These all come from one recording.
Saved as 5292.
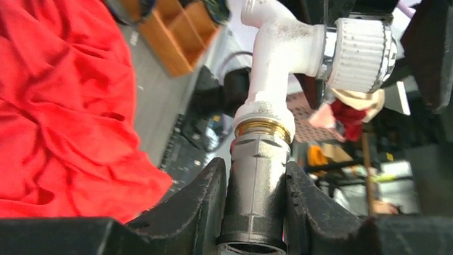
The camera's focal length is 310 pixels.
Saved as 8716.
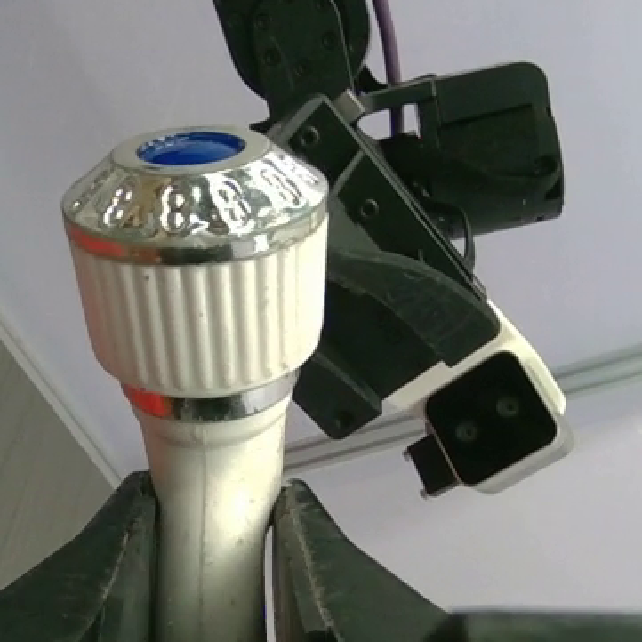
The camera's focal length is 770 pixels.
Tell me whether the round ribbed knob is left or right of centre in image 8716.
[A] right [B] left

[B] left

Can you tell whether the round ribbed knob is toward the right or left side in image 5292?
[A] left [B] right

[B] right

